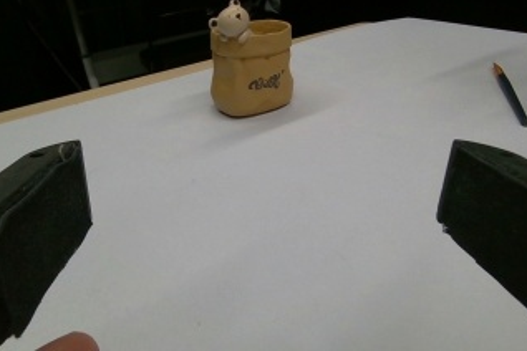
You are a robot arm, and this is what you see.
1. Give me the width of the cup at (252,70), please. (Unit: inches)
2.9 inches
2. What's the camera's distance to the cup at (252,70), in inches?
13.0 inches
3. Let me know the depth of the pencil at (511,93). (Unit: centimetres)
34.0 centimetres
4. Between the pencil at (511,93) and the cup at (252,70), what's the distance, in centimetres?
24.8 centimetres
